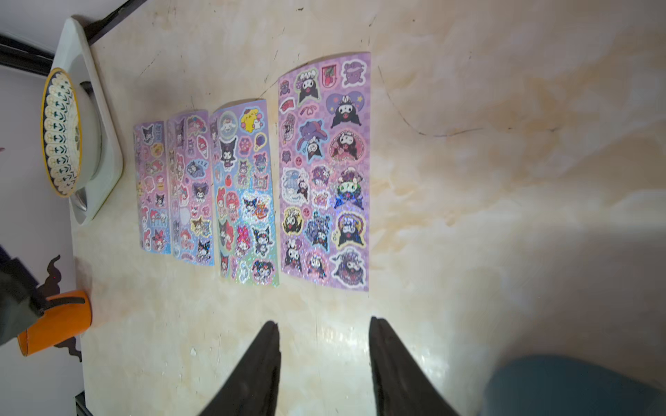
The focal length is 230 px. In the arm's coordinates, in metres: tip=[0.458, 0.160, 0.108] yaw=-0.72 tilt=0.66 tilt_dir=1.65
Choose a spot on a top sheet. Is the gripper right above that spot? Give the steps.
Top sheet: at (324, 90)
Going straight down, the gripper lands at: (386, 271)
Error right in the image ~ -0.047 m
Error up in the image ~ 0.131 m
Image right, in the arm's axes = (cos(yaw), sin(yaw)) = (cos(-0.72), sin(-0.72)) = (0.752, -0.659)
Image up, in the arm's axes = (-sin(yaw), cos(yaw)) = (0.659, 0.752)
Move = error right * image right + error up * image up = -0.047 * (0.752, -0.659) + 0.131 * (0.659, 0.752) = (0.051, 0.129) m
New position = tip + move = (0.458, 0.160) + (0.051, 0.129) = (0.509, 0.289) m
Length of the move = sqrt(0.051**2 + 0.129**2) = 0.139 m
Lined up (within 0.02 m)? 0.139 >= 0.02, so no
